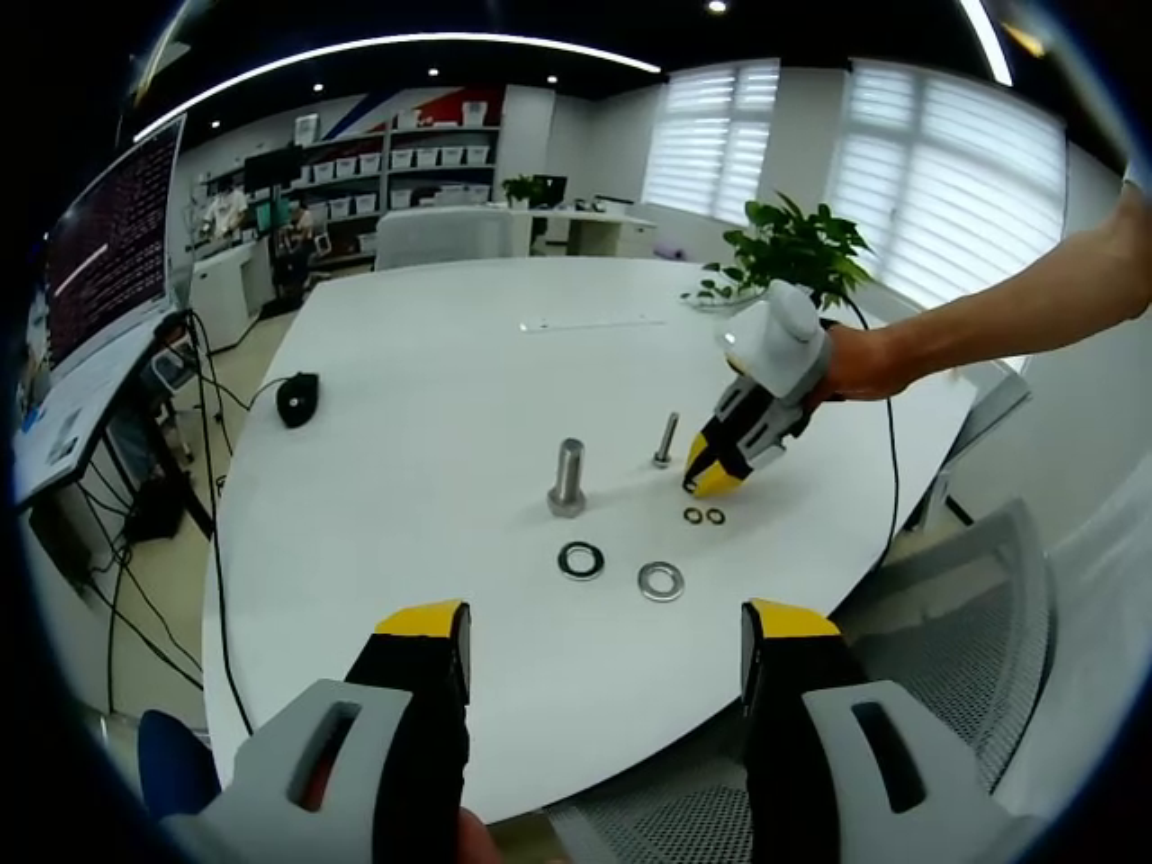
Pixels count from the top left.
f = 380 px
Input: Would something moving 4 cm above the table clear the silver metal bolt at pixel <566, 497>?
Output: no
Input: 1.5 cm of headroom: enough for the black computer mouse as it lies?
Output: no
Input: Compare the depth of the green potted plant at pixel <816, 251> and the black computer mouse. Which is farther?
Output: the green potted plant
